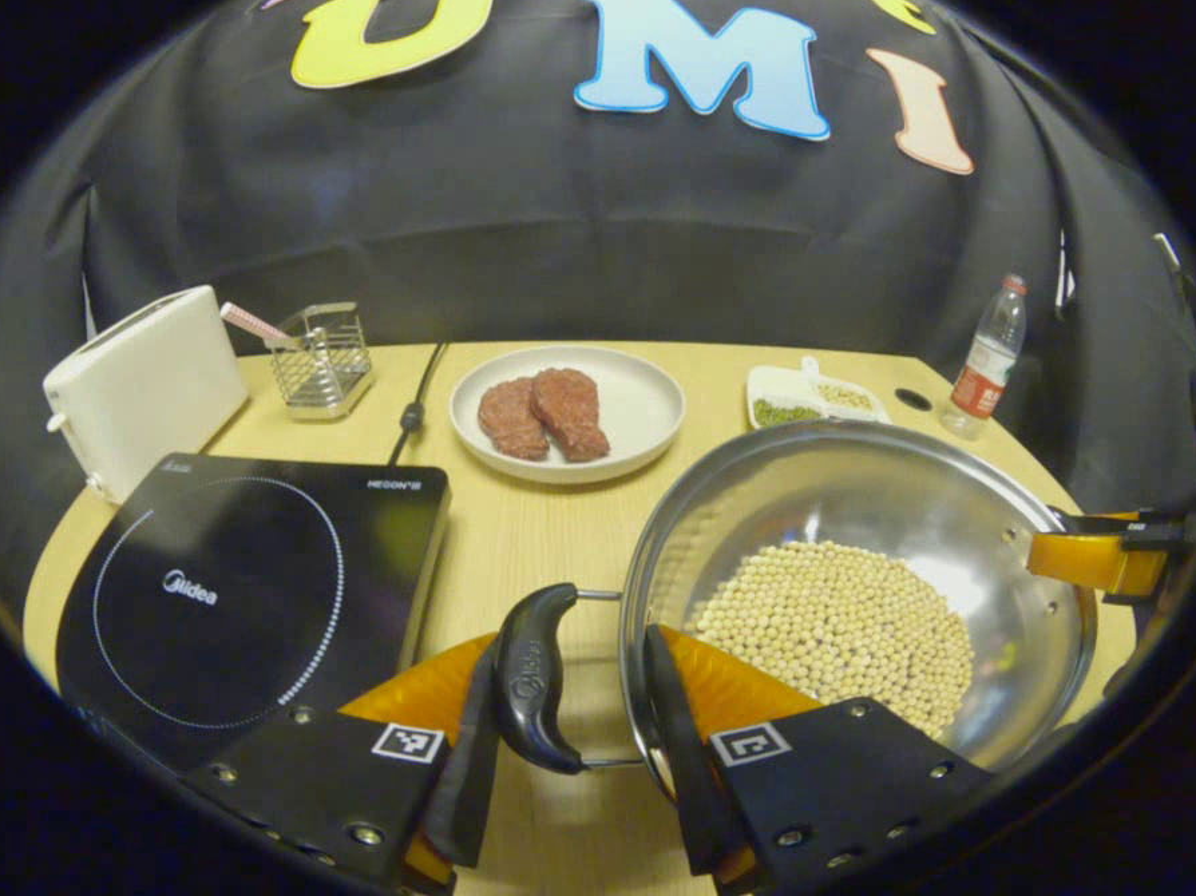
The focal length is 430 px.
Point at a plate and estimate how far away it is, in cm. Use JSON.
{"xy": [640, 389], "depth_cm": 44.3}
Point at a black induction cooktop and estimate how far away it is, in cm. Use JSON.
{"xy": [282, 556], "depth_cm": 18.7}
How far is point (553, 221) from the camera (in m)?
0.488
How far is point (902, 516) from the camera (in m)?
0.220
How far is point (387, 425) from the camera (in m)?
0.399
